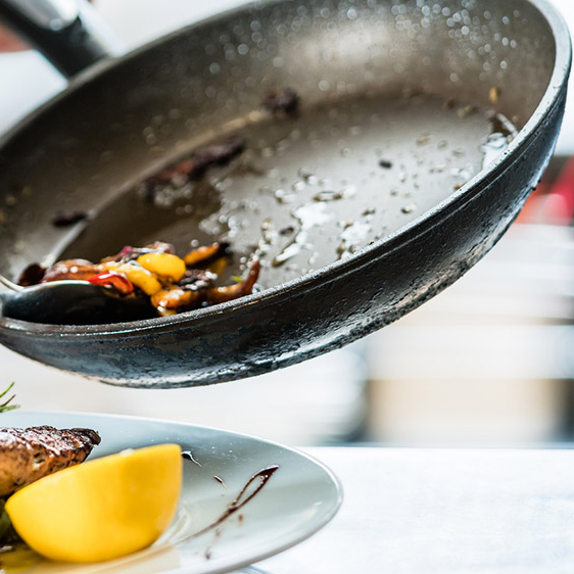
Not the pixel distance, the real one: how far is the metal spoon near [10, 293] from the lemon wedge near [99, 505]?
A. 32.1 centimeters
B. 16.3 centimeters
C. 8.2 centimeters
B. 16.3 centimeters
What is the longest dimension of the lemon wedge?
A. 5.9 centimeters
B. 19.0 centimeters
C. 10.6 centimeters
A. 5.9 centimeters
